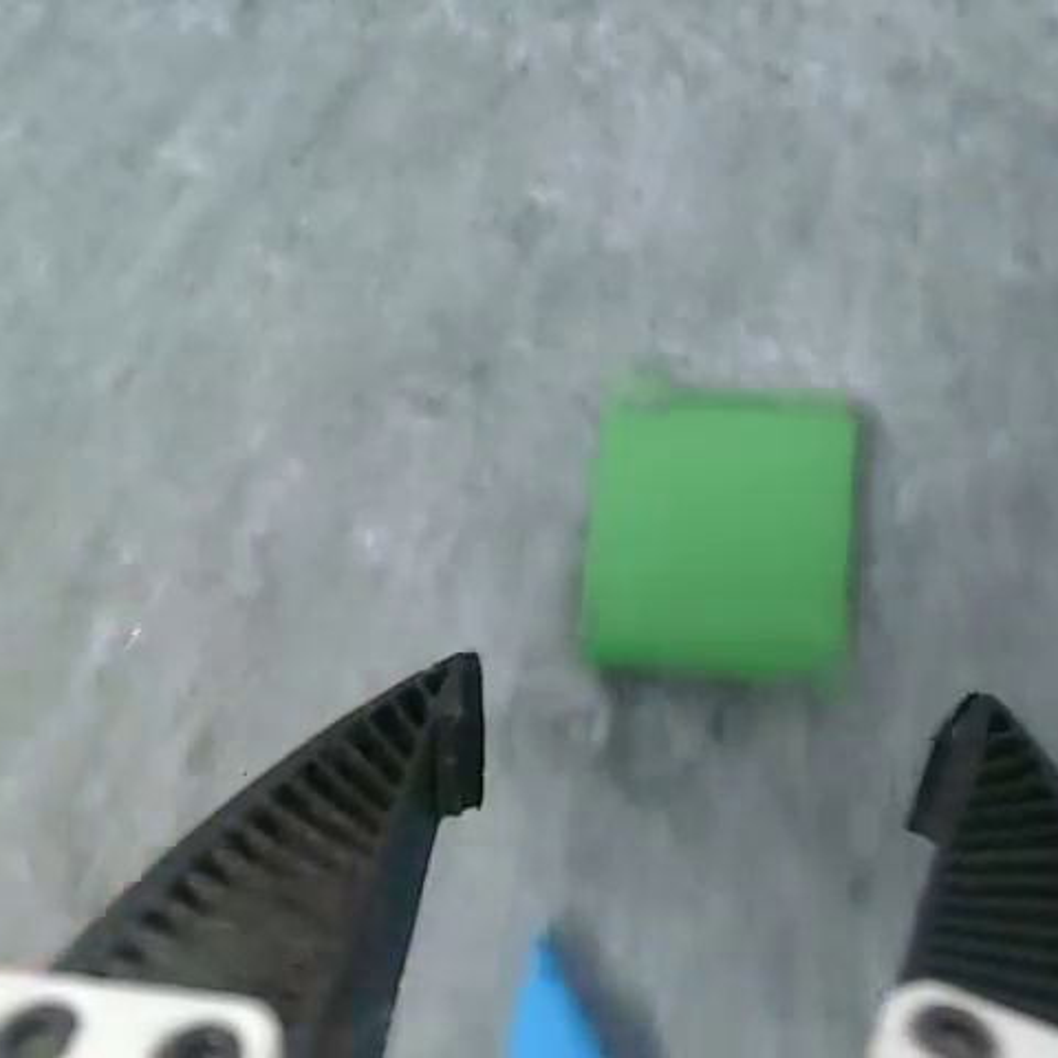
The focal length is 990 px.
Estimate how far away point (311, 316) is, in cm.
16.5
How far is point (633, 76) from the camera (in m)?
0.165
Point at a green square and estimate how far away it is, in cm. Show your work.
Pixel: (717, 571)
Endpoints: (711, 676), (728, 392)
Apparent span = sqrt((728 - 711)^2 + (676 - 392)^2) = 285 px
Actual span ≈ 4.3 cm
Depth = focal length * actual span / apparent span = 990 * 4.3 / 285 = 14.9 cm
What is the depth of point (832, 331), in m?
0.151
